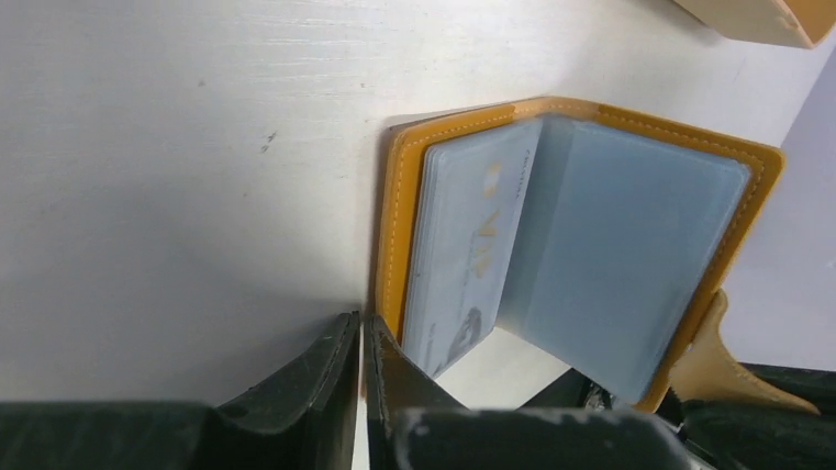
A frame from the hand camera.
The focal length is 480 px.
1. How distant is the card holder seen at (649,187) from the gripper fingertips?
approx. 10.1 cm
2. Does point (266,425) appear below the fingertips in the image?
yes
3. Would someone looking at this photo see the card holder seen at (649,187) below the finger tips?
no
